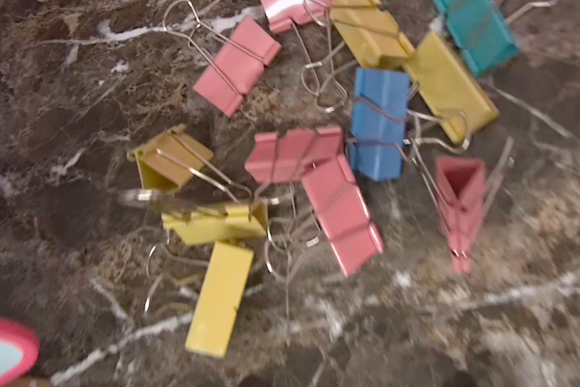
1. Nudge the yellow clip at column 230, row 265 a little rightward in the picture: are the pink binder clip at column 330, row 186 and the yellow clip at column 230, row 265 then closer together or further apart?
closer together
2. Which arrow key, right or left, moves a cursor on this image from the blue clip at column 381, row 87 toward the upended pink clip at column 250, row 48?
left
3. From the camera's view, which side of the yellow clip at column 230, row 265 faces away from the blue clip at column 381, row 87, left or right, so a sideways reach there won't hit the blue clip at column 381, row 87?
left
